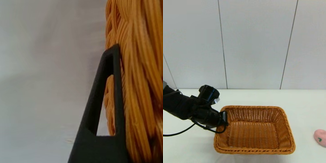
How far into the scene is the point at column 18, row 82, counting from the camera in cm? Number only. 16.1
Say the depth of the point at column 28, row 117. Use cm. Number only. 17.1
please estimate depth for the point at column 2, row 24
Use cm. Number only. 14.6
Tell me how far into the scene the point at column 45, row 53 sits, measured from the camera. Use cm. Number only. 16.1
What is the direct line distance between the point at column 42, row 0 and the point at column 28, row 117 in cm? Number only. 7.2
